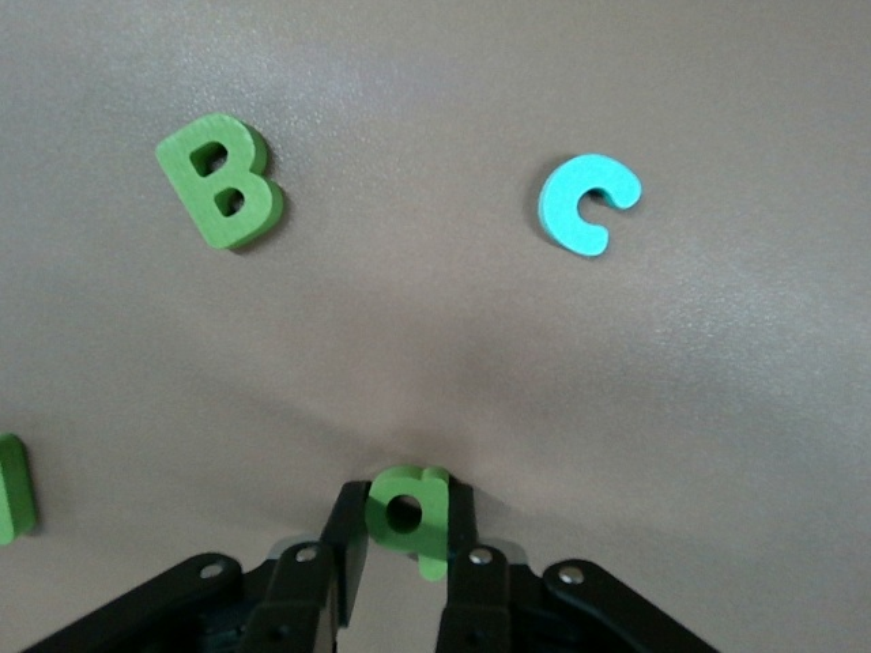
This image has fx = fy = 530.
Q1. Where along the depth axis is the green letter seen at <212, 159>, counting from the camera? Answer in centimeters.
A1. 14.0 cm

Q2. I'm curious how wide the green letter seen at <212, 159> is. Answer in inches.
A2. 1.0 in

